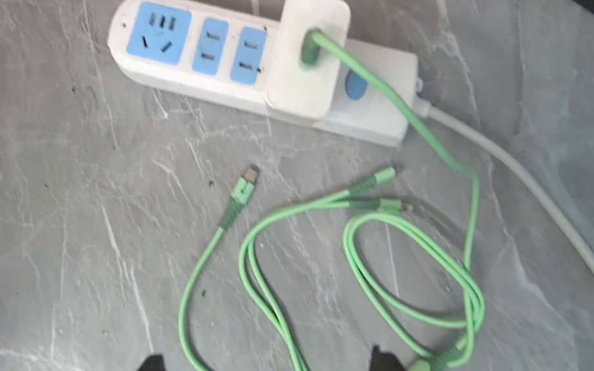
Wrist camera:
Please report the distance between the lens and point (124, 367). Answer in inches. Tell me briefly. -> 10.5 in.
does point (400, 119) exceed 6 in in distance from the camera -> Yes.
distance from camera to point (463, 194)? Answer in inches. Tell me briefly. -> About 11.2 in from the camera.
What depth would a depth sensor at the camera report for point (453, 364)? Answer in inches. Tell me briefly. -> 10.7 in.
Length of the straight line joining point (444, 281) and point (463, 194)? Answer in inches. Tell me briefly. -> 2.0 in
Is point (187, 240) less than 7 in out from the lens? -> No.
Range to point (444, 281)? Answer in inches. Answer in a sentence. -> Its depth is about 11.0 in.
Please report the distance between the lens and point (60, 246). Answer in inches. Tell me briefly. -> About 10.7 in.
